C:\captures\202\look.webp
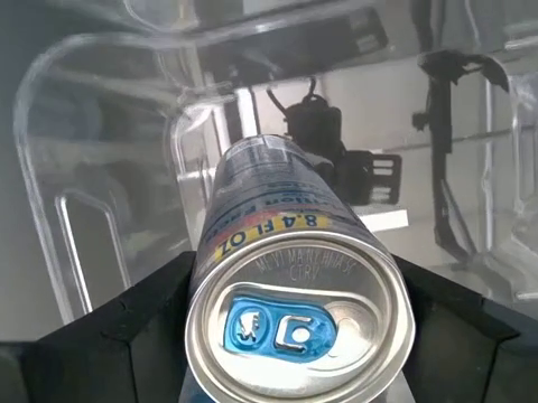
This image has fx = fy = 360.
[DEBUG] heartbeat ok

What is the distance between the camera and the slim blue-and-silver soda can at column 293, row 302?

7.8 cm

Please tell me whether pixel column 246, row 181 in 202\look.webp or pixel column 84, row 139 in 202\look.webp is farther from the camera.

pixel column 84, row 139 in 202\look.webp

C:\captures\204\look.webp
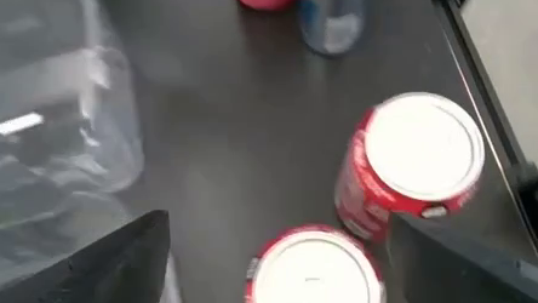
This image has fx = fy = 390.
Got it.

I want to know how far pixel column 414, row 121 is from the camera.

18.1 cm

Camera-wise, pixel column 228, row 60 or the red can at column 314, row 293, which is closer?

the red can at column 314, row 293

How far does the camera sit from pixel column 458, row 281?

8.1 cm

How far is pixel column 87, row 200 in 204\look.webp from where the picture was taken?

31.0 cm

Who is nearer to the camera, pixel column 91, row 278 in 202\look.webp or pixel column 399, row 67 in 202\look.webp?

pixel column 399, row 67 in 202\look.webp

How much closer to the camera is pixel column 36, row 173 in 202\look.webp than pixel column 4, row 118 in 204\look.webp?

11.2 cm

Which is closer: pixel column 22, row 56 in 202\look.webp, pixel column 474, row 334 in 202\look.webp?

pixel column 474, row 334 in 202\look.webp

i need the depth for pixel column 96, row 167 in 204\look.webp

31.8 cm

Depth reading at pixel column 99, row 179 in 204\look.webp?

31.5 cm

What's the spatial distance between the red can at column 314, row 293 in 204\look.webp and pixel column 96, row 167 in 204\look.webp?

23.1 cm

